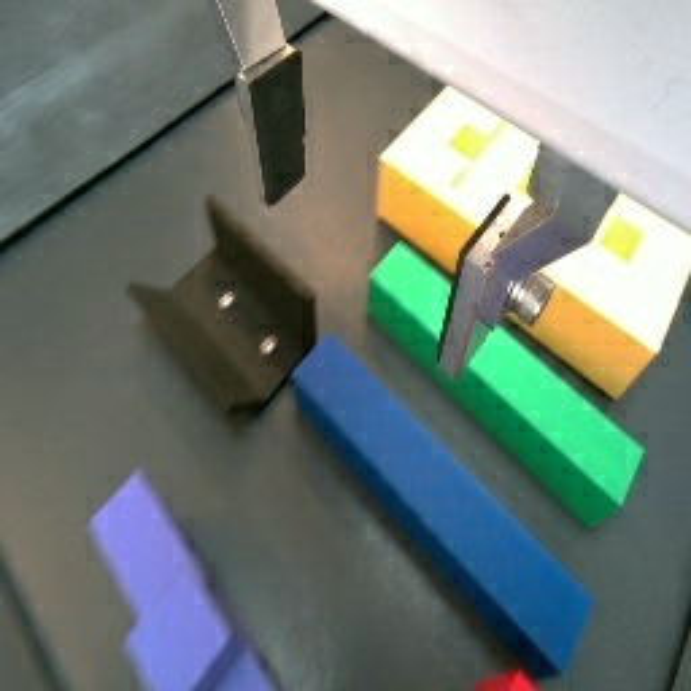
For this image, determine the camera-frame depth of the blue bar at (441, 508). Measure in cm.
24.7 cm
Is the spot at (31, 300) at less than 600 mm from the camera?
yep
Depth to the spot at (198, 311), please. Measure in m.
0.344 m
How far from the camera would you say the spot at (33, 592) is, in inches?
10.3 in
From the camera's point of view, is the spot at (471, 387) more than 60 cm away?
nope
